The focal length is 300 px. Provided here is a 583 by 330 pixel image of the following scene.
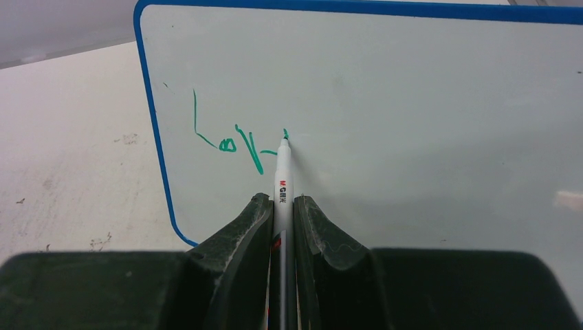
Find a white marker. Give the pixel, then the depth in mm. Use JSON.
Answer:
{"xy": [282, 180], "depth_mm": 150}

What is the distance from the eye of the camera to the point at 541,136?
0.135 m

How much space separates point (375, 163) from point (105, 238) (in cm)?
31.5

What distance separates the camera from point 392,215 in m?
0.178

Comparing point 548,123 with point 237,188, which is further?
point 237,188

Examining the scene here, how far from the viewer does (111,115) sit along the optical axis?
428 mm

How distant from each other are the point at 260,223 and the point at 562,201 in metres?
0.150

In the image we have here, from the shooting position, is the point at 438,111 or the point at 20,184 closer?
the point at 438,111

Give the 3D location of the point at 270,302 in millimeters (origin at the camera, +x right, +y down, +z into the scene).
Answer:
(-6, 46, 100)

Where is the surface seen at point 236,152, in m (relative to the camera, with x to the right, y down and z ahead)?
(-0.037, -0.008, 0.212)

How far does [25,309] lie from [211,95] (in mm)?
185

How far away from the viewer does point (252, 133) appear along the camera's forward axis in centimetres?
19.8

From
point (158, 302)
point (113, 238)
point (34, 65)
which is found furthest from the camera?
point (34, 65)

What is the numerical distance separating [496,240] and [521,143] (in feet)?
0.195

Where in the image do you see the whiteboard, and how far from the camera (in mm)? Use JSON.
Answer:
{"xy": [426, 117], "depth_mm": 148}

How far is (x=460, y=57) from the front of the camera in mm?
131

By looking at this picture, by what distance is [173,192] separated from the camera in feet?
0.871

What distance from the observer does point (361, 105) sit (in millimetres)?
158

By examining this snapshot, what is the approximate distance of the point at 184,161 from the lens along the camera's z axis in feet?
0.789
